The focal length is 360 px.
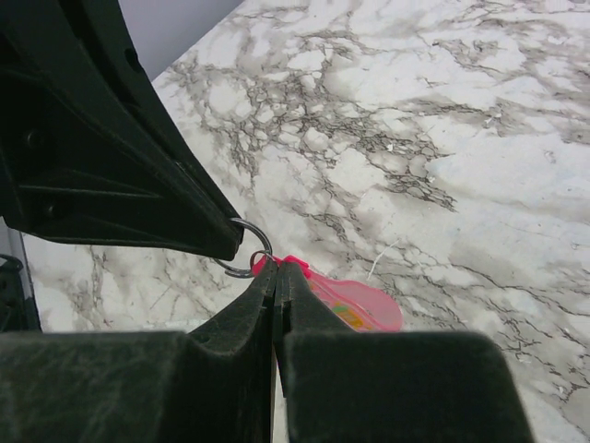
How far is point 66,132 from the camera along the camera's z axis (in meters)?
0.123

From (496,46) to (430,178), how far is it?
0.168 meters

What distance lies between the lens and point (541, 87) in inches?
12.32

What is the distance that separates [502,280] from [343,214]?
13.6 cm

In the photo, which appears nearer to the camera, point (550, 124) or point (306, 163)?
point (550, 124)

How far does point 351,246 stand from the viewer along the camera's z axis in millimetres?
306

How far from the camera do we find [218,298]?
0.332 m

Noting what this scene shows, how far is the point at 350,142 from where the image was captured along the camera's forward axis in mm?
367

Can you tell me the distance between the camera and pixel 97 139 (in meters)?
0.123

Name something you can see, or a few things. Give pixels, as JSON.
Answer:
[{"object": "pink key", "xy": [364, 309]}, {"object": "keyring", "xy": [260, 231]}]

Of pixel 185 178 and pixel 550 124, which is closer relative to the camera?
pixel 185 178

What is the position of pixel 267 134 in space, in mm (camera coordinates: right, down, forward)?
(-34, -104, 424)

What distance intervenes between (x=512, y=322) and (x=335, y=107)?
0.275 metres

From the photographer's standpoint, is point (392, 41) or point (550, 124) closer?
point (550, 124)

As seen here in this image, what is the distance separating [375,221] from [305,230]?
6.4cm

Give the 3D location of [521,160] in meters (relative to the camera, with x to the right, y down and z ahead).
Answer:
(0.179, -0.050, 0.286)

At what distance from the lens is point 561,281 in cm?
23.3

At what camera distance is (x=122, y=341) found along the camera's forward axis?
0.111ft
